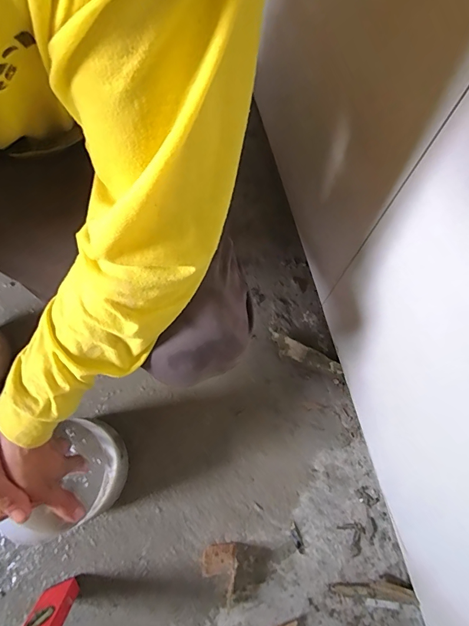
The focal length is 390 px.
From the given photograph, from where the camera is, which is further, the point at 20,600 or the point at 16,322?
the point at 16,322

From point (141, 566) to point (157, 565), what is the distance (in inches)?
0.92

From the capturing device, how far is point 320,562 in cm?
57.9

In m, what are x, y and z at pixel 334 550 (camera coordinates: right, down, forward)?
(0.150, 0.356, 0.582)

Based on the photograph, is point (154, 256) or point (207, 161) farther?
point (154, 256)

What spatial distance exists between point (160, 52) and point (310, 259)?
53.5 cm

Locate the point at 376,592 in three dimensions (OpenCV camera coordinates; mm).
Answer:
(204, 402, 557)

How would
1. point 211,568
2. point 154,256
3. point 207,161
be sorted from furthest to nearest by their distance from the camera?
1. point 211,568
2. point 154,256
3. point 207,161

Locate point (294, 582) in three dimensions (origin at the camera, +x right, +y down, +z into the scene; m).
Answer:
(0.089, 0.398, 0.573)

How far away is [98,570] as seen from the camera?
57.5 centimetres

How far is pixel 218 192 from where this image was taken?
0.893 ft

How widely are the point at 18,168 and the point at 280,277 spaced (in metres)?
0.45

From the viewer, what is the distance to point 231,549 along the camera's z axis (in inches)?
22.48

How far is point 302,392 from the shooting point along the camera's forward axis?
656mm

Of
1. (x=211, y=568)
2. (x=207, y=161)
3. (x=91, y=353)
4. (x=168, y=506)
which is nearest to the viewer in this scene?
(x=207, y=161)

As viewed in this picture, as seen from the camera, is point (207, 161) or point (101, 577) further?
point (101, 577)

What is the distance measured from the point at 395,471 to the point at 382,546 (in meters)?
0.13

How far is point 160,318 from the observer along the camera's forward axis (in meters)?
0.32

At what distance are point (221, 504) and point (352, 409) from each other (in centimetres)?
25.9

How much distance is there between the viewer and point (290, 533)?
0.59m

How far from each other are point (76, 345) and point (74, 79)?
0.20m

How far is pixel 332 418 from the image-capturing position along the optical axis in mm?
643

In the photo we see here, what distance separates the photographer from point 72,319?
1.049 ft
